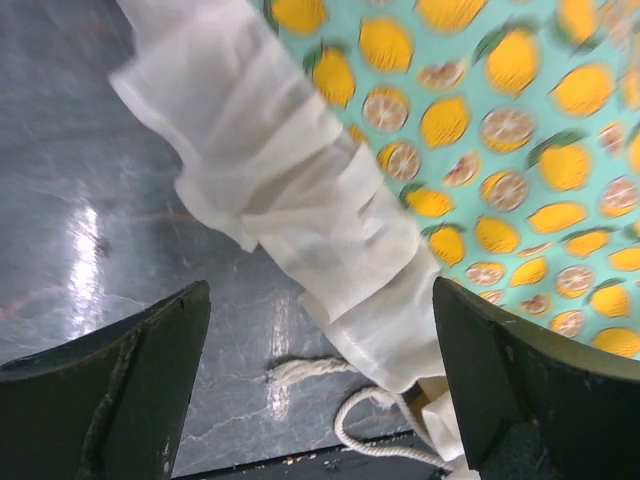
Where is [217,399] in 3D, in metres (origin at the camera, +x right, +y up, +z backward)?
(-0.077, -0.112, -0.276)

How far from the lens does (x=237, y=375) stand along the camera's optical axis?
0.28 meters

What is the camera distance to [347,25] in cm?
15.6

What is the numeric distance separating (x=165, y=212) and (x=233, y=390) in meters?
0.13

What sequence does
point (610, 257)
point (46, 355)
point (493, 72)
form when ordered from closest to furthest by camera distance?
point (46, 355)
point (493, 72)
point (610, 257)

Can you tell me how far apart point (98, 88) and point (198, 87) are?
0.10 m

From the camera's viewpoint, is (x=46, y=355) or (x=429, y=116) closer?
(x=46, y=355)

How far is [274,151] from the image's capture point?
0.18m

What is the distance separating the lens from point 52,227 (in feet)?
0.75

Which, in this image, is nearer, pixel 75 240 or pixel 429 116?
pixel 429 116

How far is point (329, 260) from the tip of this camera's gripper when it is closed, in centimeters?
3.1

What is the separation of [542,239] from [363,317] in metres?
0.10

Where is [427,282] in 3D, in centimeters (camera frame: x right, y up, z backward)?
(5.3, -2.2, -20.4)

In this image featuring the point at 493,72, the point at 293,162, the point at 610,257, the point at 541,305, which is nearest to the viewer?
the point at 493,72

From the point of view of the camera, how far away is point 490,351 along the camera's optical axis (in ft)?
0.32

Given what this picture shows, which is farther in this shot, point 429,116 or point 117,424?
point 429,116

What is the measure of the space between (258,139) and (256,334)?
0.15 meters

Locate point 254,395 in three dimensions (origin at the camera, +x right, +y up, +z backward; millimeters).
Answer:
(-52, -113, -286)

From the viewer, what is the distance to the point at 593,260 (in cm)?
20.6

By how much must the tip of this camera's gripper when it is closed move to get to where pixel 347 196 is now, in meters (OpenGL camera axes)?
(0.012, 0.039, -0.027)

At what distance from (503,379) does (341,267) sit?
0.10 metres

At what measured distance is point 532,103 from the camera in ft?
0.52

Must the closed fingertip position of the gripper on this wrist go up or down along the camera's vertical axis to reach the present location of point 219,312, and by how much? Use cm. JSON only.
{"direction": "down", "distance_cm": 3.0}

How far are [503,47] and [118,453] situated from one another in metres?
0.18

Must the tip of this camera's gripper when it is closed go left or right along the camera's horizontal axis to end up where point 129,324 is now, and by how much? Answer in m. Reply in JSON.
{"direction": "left", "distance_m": 0.049}

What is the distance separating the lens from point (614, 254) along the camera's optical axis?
0.20 metres

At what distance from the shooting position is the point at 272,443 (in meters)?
0.29
